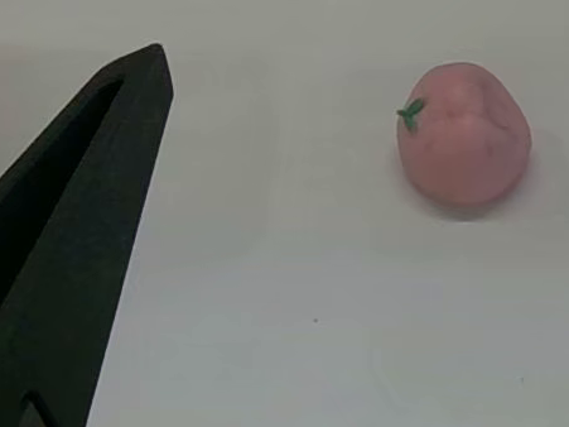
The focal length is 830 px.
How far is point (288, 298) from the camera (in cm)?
42.4
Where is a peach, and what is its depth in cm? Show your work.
Pixel: (461, 123)
Opposite edges: (413, 90), (512, 189)
Size in pixels = √((512 - 413)² + (189 - 90)²) = 140 px
True size ≈ 7.8 cm
Distance from the camera = focal length × true size / size in pixels = 830 × 7.8 / 140 = 46.2 cm
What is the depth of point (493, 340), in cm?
40.4
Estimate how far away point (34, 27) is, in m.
0.60
